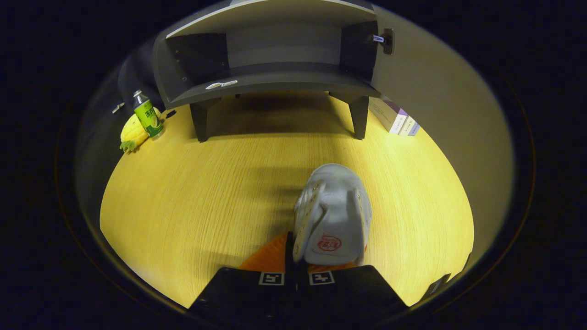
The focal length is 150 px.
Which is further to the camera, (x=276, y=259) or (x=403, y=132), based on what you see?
(x=403, y=132)

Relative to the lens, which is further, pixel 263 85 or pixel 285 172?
pixel 285 172

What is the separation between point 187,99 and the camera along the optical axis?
6.59 inches

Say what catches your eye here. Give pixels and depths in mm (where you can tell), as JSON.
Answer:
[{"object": "yellow wood-grain table", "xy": [193, 197], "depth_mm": 195}, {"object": "green-labelled bottle", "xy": [147, 115]}, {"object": "yellow pineapple toy", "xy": [133, 132]}]

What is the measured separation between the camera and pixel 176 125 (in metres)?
0.35

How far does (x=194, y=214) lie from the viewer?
0.576 feet

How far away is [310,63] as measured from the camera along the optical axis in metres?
0.33

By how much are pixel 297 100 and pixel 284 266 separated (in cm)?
44.7

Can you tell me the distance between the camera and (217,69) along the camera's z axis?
27.4cm

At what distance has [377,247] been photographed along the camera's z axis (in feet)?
0.47

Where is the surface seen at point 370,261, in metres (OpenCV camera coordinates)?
(0.087, 0.123, 0.130)

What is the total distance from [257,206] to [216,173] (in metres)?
0.10

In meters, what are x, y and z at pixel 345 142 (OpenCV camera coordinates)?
(0.092, -0.063, 0.274)

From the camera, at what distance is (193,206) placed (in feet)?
0.60

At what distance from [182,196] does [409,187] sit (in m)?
0.38

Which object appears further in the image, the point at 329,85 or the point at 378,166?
the point at 378,166

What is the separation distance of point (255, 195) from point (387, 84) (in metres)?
0.25

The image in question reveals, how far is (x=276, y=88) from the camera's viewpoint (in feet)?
0.58
